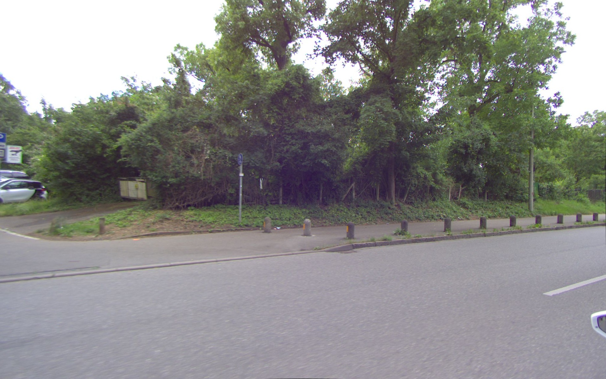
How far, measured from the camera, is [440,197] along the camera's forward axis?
20353mm

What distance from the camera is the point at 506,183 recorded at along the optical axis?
23.9 meters

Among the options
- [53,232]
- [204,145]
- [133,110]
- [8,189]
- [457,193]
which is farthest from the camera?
[457,193]

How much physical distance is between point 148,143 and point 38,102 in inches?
997

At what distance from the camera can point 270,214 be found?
13.0m

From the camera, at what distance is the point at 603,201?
1300 inches

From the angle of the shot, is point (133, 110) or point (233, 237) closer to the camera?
point (233, 237)

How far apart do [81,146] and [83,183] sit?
1824mm

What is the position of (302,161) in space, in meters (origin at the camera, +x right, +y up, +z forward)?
(-0.12, 1.26, 13.28)

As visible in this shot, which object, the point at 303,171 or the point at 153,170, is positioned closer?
the point at 153,170

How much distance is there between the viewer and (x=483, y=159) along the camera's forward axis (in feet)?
73.7

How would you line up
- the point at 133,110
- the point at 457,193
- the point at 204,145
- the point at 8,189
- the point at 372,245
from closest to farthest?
the point at 372,245 < the point at 204,145 < the point at 133,110 < the point at 8,189 < the point at 457,193

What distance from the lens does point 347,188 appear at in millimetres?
16901

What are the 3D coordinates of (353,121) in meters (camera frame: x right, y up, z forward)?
(1.98, 2.78, 12.72)

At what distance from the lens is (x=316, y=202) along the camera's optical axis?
50.8ft

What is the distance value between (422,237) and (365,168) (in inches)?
325

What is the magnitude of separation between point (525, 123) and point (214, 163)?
24111 mm

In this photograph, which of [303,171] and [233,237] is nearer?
[233,237]

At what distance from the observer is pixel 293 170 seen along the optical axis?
1428 centimetres

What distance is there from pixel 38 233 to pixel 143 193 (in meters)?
5.64

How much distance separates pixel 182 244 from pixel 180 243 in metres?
0.20

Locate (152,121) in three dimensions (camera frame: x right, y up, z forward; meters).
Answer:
(-6.30, 2.78, 12.78)

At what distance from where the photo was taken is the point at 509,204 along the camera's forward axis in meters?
22.5
